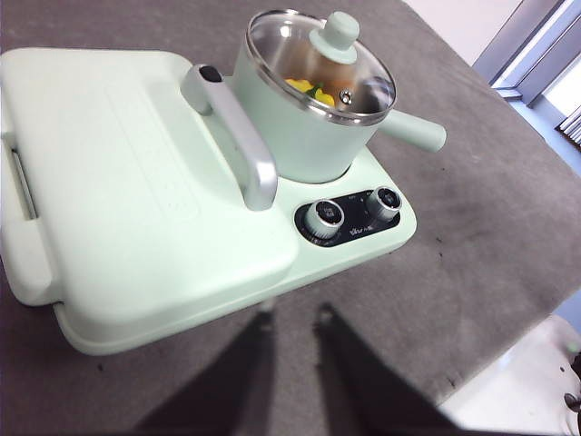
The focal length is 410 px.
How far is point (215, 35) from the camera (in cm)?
61.1
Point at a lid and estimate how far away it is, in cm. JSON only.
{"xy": [311, 58], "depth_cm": 37.2}
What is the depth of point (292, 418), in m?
0.329
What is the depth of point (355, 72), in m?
0.402
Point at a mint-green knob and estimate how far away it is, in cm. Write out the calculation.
Position in the image: (333, 40)
Endpoints: (323, 55), (358, 24)
Size in the image = √((358 − 323)² + (55 − 24)²) = 47 px
True size ≈ 4.2 cm
Distance = focal length × true size / size in the image = 410 × 4.2 / 47 = 36.6 cm
